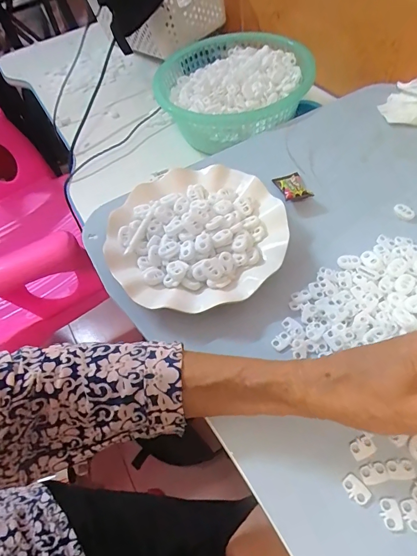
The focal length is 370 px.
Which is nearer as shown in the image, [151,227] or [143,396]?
[143,396]

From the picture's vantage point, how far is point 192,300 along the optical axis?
13.45 inches

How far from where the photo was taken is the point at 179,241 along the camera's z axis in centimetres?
37.9

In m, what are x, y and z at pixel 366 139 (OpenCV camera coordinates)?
(0.199, -0.175, 0.468)

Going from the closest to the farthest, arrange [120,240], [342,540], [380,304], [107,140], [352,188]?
[342,540] → [380,304] → [120,240] → [352,188] → [107,140]

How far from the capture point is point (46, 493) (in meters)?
0.398

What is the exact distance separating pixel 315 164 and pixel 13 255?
0.458 m

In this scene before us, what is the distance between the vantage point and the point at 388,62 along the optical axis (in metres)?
0.537

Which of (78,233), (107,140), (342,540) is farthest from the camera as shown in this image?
(78,233)

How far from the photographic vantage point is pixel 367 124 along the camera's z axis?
19.01 inches

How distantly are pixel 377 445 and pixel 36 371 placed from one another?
0.842 feet

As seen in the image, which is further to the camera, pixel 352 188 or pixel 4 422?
pixel 352 188

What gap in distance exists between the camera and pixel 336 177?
0.437 m

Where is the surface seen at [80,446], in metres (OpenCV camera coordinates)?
(-0.098, 0.130, 0.285)

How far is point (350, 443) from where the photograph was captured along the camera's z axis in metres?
0.273

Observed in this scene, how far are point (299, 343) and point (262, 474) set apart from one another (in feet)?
0.354

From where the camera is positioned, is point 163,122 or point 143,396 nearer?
point 143,396

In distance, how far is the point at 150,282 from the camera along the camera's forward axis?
0.354 m

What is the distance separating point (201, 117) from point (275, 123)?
0.106 meters

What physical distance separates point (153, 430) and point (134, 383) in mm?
41

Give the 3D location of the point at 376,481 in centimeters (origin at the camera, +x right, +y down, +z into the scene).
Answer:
(11.8, 14.3, 25.9)

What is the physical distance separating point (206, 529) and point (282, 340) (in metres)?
0.255

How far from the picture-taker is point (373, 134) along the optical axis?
0.473m
